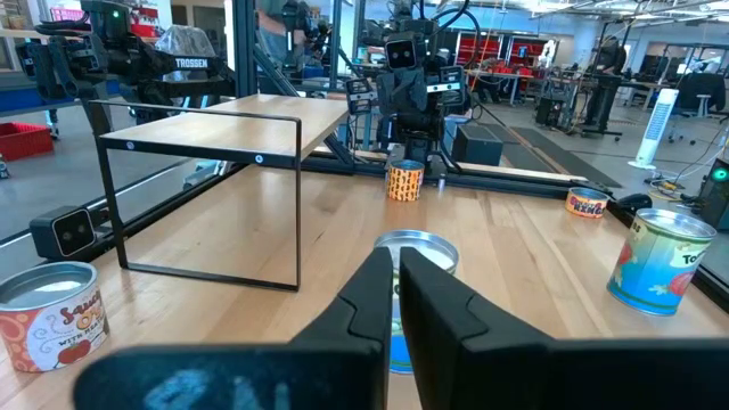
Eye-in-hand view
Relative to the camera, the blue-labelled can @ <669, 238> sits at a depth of 36.8 cm.
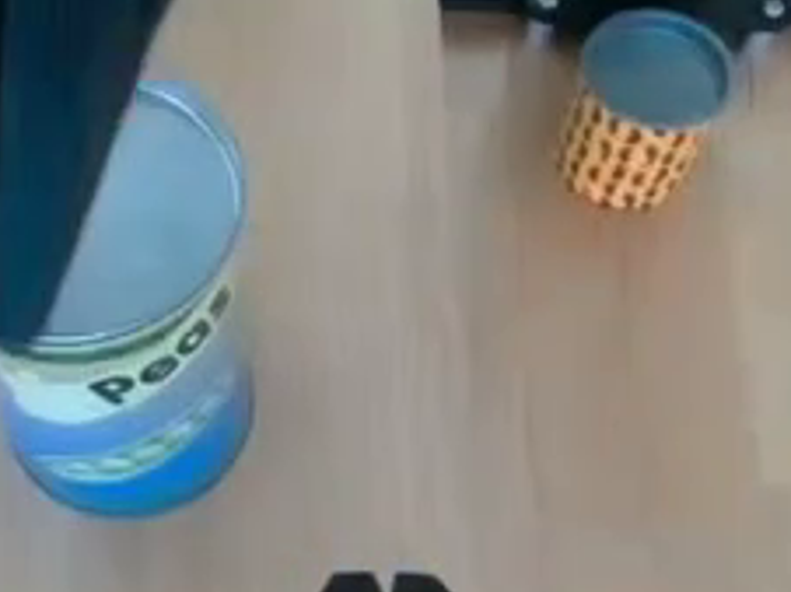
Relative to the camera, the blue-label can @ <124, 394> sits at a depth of 22.9 cm.
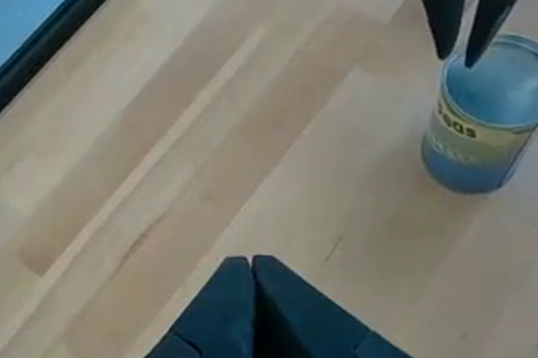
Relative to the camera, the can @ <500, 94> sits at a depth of 35.7 cm.
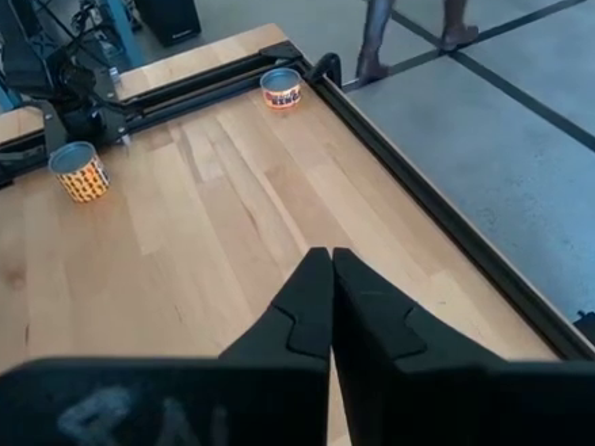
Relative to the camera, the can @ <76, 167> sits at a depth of 59.0 cm.
